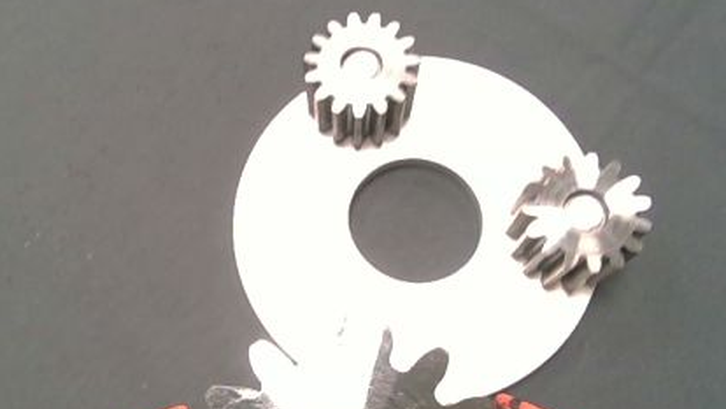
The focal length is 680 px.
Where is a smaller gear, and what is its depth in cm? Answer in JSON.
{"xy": [360, 67], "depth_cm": 24.9}
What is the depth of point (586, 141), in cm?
26.9
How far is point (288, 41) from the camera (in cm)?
29.0
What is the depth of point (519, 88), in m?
0.271
